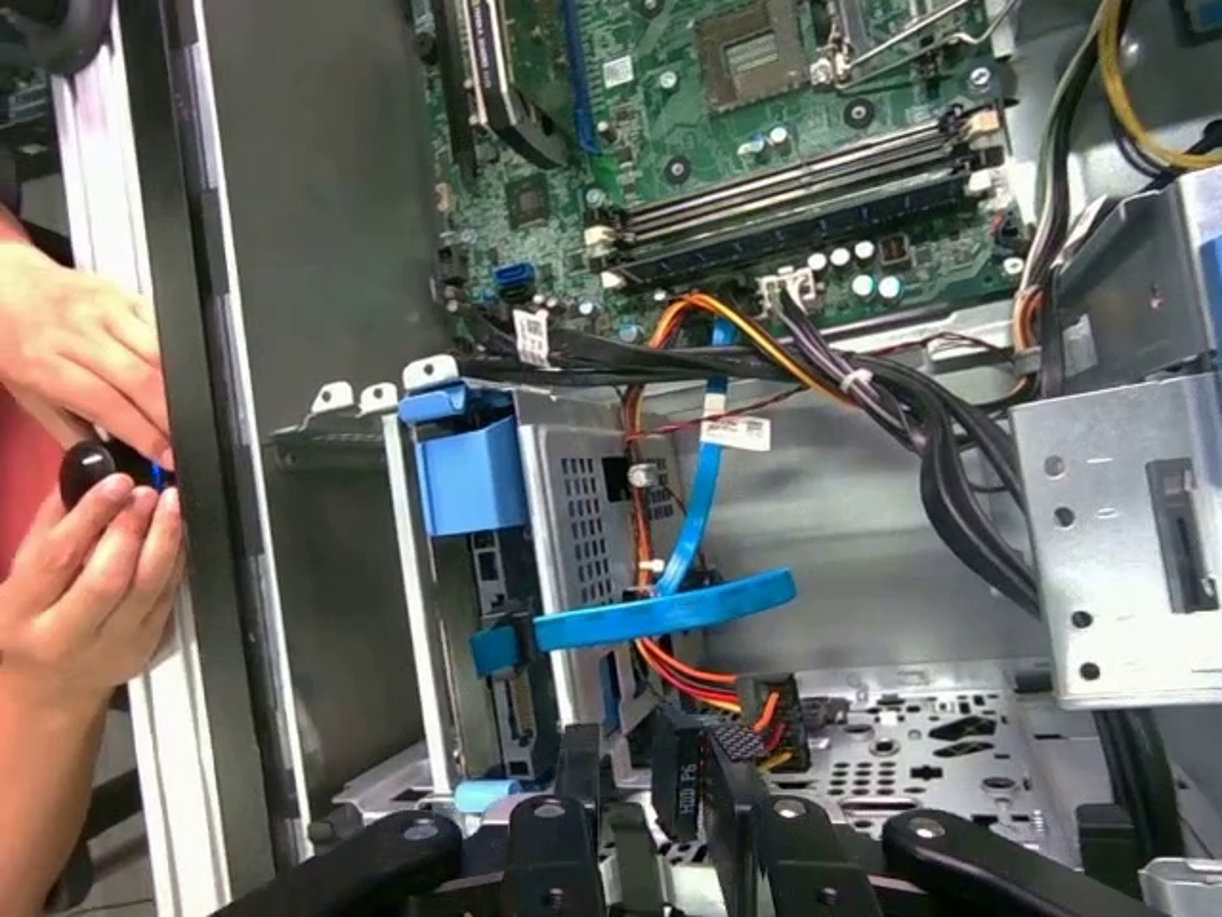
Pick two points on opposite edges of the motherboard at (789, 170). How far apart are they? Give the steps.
True span ≈ 25.0 cm
Edges: (436, 170), (1003, 170)
Apparent span = 1003 − 436 = 567 px
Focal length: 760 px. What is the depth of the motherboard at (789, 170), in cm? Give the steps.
Depth = focal length × true span ÷ apparent span = 760 × 25.0 ÷ 567 = 33.5 cm
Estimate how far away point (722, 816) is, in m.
0.125
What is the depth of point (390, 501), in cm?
30.6
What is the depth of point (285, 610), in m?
0.219
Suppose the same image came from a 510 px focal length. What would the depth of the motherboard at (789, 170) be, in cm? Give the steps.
Depth = focal length × true span ÷ apparent span = 510 × 25.0 ÷ 567 = 22.5 cm
